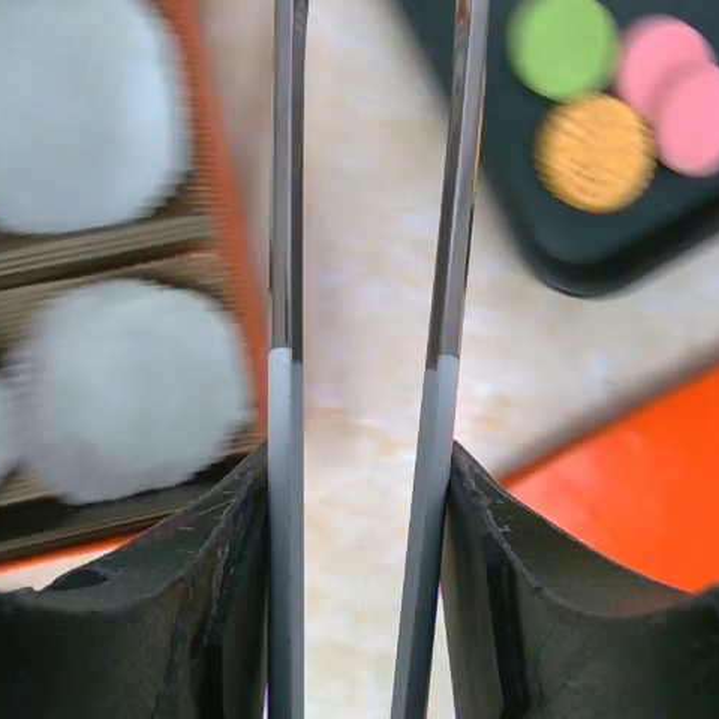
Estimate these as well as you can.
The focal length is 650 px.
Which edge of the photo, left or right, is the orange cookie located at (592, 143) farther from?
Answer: left
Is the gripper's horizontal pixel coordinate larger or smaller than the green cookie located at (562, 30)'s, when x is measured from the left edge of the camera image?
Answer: smaller
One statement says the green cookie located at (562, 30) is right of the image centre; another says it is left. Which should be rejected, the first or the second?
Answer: the second
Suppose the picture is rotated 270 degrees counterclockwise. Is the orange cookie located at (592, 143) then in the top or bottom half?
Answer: bottom
